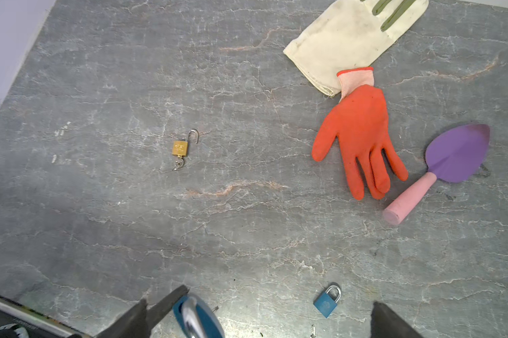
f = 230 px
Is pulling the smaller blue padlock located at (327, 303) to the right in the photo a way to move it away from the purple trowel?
no

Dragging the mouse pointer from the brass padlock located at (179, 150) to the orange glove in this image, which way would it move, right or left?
right

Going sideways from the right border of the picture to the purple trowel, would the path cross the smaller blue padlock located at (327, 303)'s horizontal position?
no

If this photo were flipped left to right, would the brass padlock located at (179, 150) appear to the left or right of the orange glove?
right

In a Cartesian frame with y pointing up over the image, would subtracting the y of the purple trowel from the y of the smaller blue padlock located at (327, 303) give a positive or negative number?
negative

